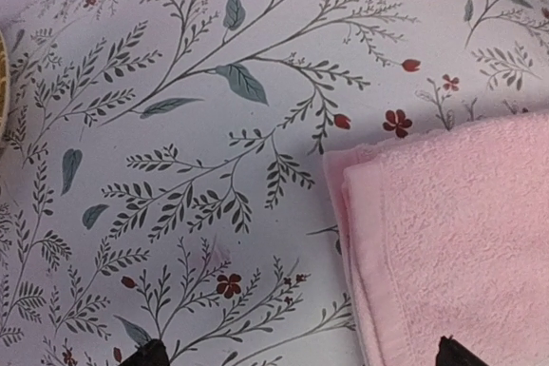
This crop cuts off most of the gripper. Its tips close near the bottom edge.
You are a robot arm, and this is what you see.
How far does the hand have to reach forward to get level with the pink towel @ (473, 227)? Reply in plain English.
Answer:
In the gripper's forward direction, the gap from the tips to the pink towel @ (473, 227) measures 2.7 inches.
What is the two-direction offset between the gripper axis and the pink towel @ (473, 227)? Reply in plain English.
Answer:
For a straight-on approach to the pink towel @ (473, 227), shift the end effector 3.5 inches right and 0.3 inches up.
